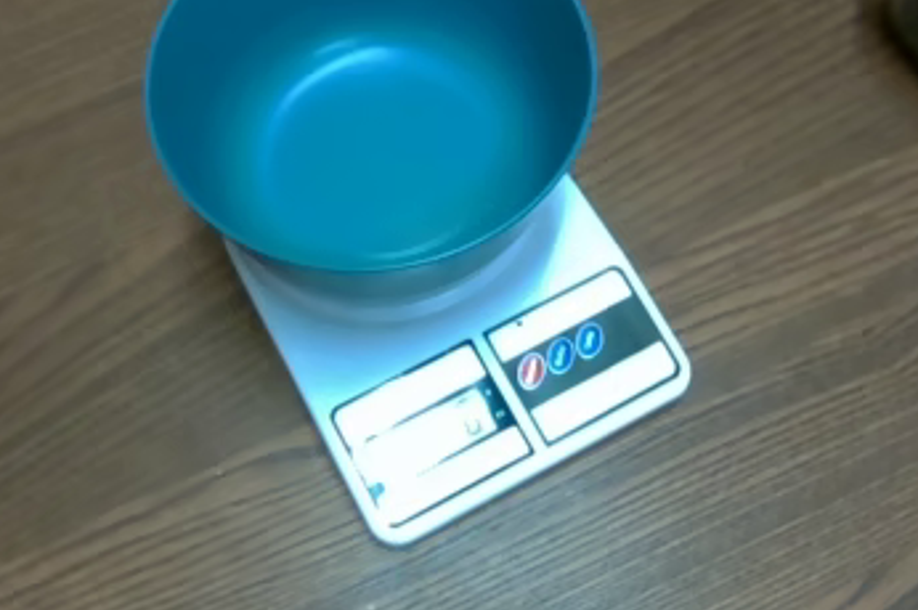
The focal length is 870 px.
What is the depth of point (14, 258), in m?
0.41
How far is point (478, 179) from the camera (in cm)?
37.2
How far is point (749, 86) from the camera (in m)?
0.43
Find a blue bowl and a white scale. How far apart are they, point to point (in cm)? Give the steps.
Blue bowl: at (375, 51), depth ≈ 39.0 cm
White scale: at (465, 383), depth ≈ 36.3 cm
Difference across the image ≈ 15.6 cm
Depth difference = 39.0 − 36.3 = 2.7 cm
Total distance = √(difference across the image² + depth difference²) = √(15.6² + 2.7²) = 15.8 cm
